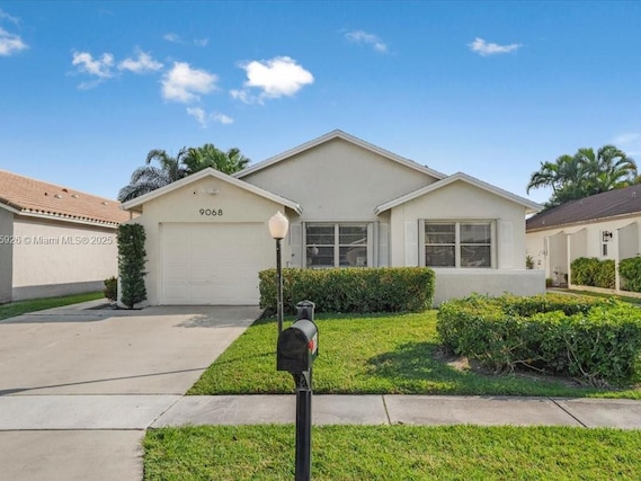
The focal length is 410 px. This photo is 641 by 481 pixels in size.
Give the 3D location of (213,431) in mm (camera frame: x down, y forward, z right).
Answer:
(1939, 4130, -1082)

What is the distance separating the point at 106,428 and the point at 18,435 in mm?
860

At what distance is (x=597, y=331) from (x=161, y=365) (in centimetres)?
653

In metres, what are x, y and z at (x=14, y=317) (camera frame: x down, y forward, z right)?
(2.08, 11.20, -8.33)

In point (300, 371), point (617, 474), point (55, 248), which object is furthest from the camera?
point (55, 248)

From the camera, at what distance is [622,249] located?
52.9ft

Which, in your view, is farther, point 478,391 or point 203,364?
point 203,364

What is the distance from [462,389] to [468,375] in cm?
54

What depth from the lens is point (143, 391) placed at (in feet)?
18.1

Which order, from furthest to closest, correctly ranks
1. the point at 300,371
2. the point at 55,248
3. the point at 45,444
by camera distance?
the point at 55,248 → the point at 45,444 → the point at 300,371

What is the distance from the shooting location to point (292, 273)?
35.4 ft

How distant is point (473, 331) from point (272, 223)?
139 inches

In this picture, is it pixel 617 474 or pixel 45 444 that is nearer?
pixel 617 474

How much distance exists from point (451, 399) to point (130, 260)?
10.5 meters

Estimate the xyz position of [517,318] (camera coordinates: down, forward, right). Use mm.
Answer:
(1130, 5835, 2869)

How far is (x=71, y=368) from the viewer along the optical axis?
262 inches

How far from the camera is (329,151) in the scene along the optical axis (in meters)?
14.9

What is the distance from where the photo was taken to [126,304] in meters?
12.4

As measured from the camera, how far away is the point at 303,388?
243cm

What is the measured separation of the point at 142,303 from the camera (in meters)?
12.6

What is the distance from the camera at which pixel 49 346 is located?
8116mm

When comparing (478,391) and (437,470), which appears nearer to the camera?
(437,470)

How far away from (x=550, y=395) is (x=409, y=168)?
10.7m
